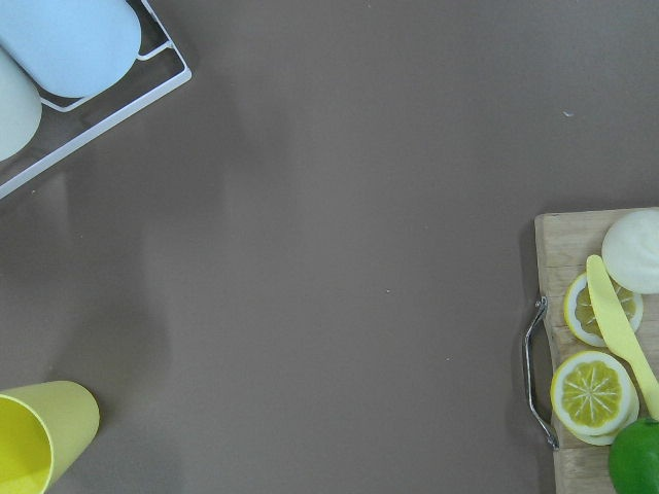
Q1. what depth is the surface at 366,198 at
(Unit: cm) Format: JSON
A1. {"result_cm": 37.6}

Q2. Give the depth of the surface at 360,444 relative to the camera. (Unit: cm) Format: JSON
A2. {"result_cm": 36.6}

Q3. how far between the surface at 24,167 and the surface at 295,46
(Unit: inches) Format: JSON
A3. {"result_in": 9.2}

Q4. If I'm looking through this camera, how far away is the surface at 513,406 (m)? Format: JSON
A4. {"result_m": 0.368}

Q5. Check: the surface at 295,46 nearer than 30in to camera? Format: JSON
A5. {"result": true}

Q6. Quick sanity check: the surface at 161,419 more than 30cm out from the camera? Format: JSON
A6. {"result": true}

